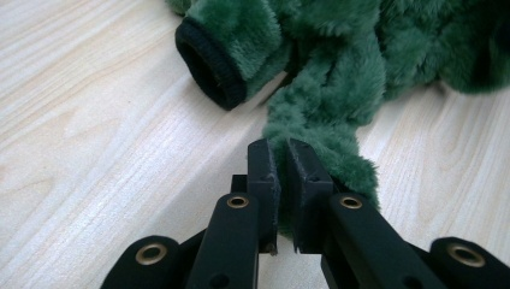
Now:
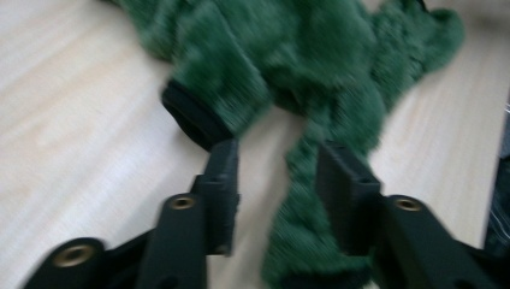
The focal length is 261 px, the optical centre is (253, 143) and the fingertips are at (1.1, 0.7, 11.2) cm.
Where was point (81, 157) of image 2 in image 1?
[109, 148]
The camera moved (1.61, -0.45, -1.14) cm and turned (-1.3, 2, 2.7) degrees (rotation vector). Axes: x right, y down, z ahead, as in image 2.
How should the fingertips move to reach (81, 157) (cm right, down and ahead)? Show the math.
Match in image 1: (109, 148)
Lens distortion: small
Without the rotation = (109, 148) rotated by (1.3, -2, -2.7) degrees = (97, 149)
Shift in x = 97 - 81 = 16 px
Pixels from centre = 97 - 253 = -156 px
Depth = (focal length * move right - pixels from centre * move ahead) / shift = (261 * 1.61 - (-156) * (-1.14)) / 16 = (420.21 - 177.84) / 16 = 242.37 / 16 = 15.1 cm
Right of the camera = (x - centre x) * depth / focal length = (81 - 253) * 15.1 / 261 = -10.0 cm
Down from the camera = (y - centre y) * depth / focal length = (157 - 143) * 15.1 / 261 = 0.8 cm
Offset = (right, down, depth) - fingertips = (-10.0, 0.8, 15.1) - (1.1, 0.7, 11.2) = (-11.1, 0.1, 3.9) cm
Between the fingers? no
